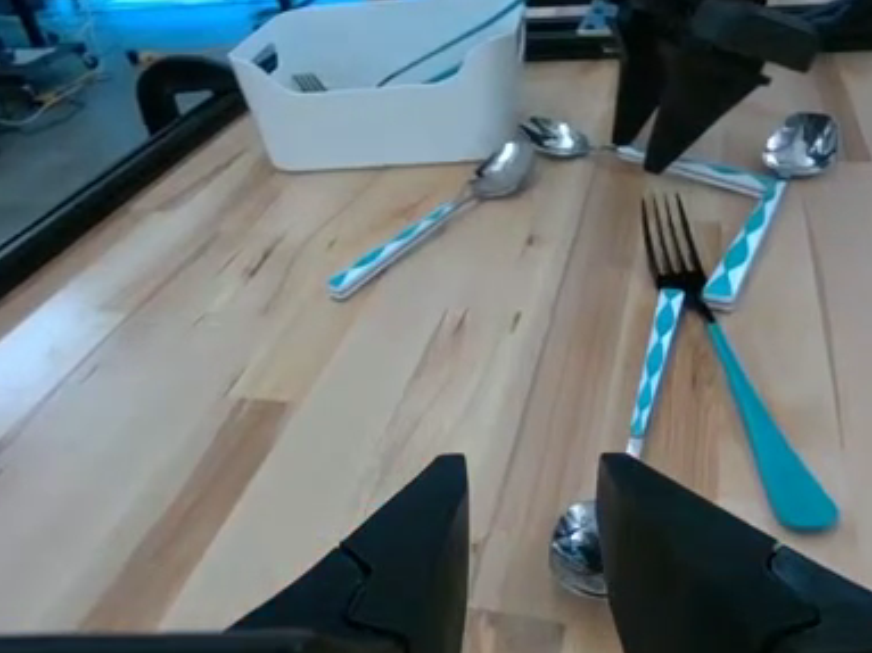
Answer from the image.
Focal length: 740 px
Suppose a grasp at the current spot misses the teal handle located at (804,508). Seen from the camera, which side of the teal handle did the empty grasp land on, left or right? -> left
Which half of the frame is the worse place to drop a tool that must not touch the teal handle, left or right? -> right
